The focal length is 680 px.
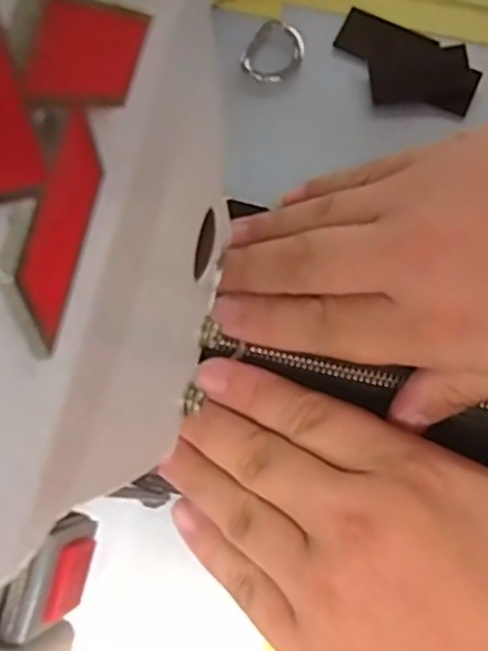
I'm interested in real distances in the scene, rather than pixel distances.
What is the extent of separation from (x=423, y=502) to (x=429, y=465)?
0.013 m

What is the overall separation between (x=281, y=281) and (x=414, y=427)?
0.070 m

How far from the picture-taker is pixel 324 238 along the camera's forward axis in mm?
232

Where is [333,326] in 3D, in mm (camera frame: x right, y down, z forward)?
(30, 0, 228)

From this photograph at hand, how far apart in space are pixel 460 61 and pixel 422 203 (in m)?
0.104

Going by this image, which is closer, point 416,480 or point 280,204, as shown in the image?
point 416,480

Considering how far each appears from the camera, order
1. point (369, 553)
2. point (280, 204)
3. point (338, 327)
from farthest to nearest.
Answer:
point (280, 204) → point (338, 327) → point (369, 553)

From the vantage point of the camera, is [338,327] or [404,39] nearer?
[338,327]

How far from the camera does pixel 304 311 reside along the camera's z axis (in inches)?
9.29

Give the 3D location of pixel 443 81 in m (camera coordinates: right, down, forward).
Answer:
(0.084, -0.103, 0.277)

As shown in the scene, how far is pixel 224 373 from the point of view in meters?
0.250

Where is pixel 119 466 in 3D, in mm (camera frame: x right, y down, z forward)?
(-28, 32, 162)

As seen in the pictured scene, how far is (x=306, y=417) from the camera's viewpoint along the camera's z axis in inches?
9.22

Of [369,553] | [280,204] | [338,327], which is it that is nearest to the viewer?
[369,553]

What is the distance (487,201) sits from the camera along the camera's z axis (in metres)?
0.198

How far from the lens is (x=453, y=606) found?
18.9 cm

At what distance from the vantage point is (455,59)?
278 millimetres

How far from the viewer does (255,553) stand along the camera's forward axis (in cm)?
22.9

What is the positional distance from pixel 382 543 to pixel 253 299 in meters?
0.097

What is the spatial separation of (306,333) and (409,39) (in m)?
0.144

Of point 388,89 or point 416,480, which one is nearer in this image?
point 416,480

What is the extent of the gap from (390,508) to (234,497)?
5.8 cm

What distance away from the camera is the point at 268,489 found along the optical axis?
0.232 meters
